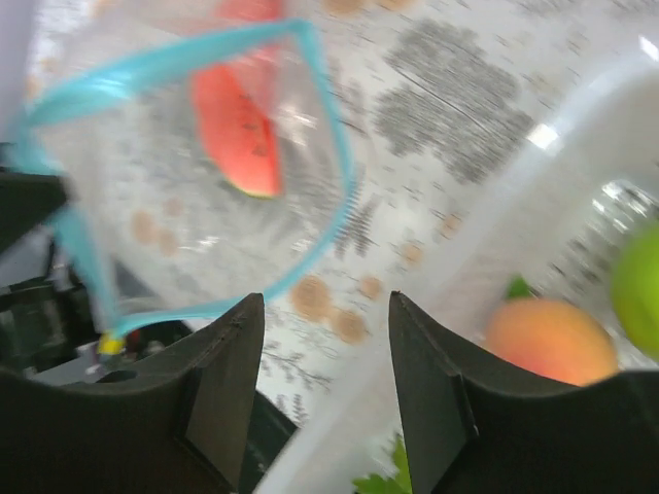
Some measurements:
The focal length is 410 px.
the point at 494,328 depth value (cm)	22.0
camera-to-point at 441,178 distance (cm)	27.8
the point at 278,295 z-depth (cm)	35.7
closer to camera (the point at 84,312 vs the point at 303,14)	point at 303,14
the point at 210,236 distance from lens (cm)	38.7
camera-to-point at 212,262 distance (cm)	39.0
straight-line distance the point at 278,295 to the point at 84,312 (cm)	21.2
